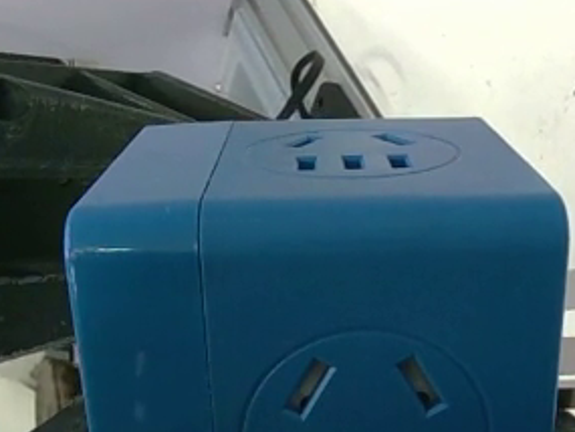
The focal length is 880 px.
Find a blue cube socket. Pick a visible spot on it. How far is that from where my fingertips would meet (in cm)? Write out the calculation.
Where the fingertips would meet: at (325, 403), depth ≈ 14.9 cm
Blue cube socket: at (315, 265), depth ≈ 10.1 cm
Ahead = object depth - fingertip depth = 10.1 - 14.9 = -4.8 cm
Right of the fingertips ≈ 0.0 cm
Down from the fingertips ≈ -2.2 cm
Total distance = √(ahead² + right² + down²) = √((-4.8)² + 0.0² + (-2.2)²) = 5.3 cm
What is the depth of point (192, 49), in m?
0.755
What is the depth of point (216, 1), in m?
0.730
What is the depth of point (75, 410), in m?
0.124
